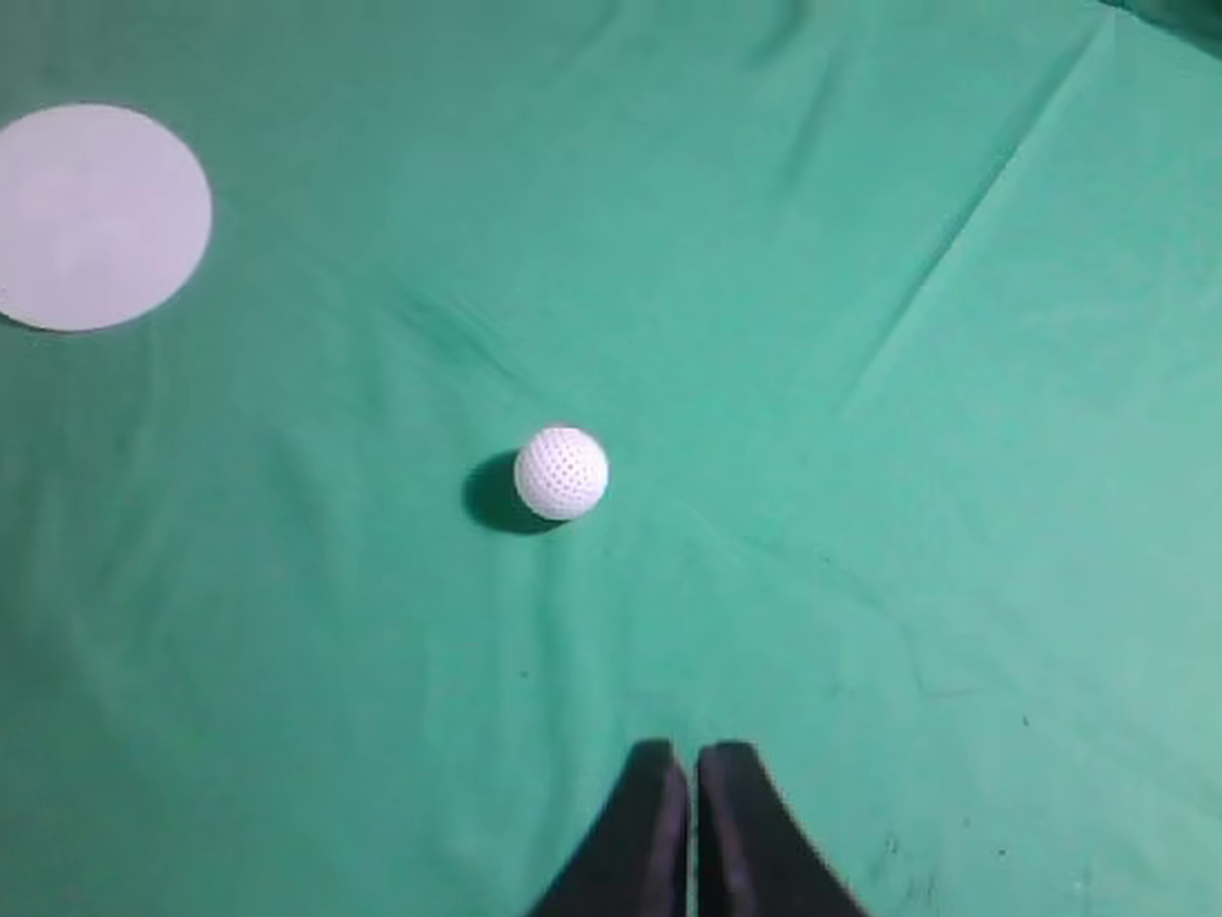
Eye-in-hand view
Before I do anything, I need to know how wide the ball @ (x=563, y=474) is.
The true width of the ball @ (x=563, y=474) is 1.6 inches.
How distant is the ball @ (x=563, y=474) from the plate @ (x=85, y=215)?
From the plate @ (x=85, y=215) to the ball @ (x=563, y=474) it is 11.3 inches.
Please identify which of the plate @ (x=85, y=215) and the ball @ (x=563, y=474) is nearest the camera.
Looking at the plate @ (x=85, y=215) and the ball @ (x=563, y=474), what sits nearer the lens is the ball.
